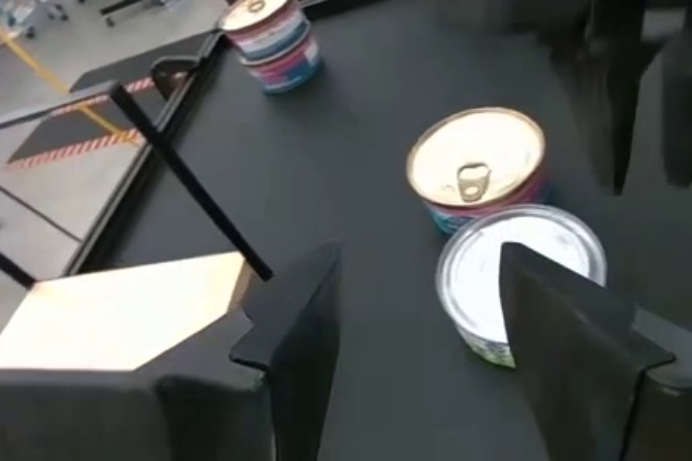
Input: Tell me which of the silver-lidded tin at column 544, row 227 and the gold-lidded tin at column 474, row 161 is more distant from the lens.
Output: the gold-lidded tin
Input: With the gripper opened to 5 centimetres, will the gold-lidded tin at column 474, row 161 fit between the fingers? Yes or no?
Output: no
